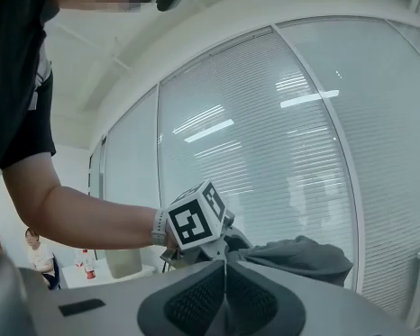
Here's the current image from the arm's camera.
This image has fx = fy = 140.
Is pixel column 164, row 142 less than 20 inches out from the lens?
A: No
B: Yes
A

Is pixel column 135, row 160 less than 20 inches out from the lens?
A: No
B: Yes
A

Is pixel column 312, row 187 less than 10 inches out from the lens?
A: Yes
B: No
B

Is pixel column 139, row 127 less than 30 inches out from the lens?
A: No
B: Yes
A

